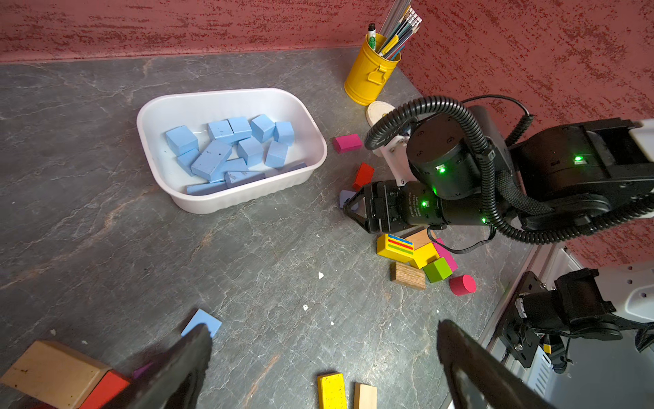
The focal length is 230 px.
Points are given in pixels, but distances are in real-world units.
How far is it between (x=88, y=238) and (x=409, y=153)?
37.3 cm

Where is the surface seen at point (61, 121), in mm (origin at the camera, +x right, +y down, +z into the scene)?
(-362, -105, 316)

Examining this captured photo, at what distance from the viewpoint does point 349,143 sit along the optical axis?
0.483 meters

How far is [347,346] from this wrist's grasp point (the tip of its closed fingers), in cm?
26.1

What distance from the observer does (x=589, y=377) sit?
1.455ft

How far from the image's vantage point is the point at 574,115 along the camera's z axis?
0.527 m

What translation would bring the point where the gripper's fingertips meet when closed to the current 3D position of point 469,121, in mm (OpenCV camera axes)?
(109, -108, 77)

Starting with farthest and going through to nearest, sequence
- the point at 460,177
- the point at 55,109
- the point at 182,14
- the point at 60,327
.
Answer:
the point at 182,14 > the point at 55,109 > the point at 60,327 > the point at 460,177

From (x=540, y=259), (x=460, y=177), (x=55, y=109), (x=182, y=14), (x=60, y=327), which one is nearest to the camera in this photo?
(x=460, y=177)

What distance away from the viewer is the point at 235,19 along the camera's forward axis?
47.2cm

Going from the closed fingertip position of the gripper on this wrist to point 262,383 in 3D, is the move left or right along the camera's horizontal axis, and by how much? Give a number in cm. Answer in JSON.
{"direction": "left", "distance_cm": 7.1}

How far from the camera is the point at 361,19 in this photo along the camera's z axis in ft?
2.209

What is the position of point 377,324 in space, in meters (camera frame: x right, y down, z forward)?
(0.081, 0.171, 0.346)

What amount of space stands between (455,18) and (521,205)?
2.191ft

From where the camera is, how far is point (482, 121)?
195mm

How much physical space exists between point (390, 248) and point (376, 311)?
0.093 m

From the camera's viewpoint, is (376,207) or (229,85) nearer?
(376,207)

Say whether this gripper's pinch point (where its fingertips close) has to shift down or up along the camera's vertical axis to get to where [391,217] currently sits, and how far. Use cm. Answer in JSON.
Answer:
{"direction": "up", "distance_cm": 3.2}

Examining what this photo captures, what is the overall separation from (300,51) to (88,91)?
1.447ft

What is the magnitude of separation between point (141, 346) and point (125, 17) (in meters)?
0.463

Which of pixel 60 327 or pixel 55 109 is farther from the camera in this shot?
pixel 55 109

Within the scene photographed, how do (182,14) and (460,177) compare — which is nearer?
(460,177)

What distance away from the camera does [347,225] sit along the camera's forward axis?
0.407m

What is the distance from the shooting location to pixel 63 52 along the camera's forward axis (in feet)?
1.206

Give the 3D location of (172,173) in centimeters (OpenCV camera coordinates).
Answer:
(-22.1, -4.0, 33.4)

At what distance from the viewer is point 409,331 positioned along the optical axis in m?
0.359

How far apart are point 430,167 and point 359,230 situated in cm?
22.1
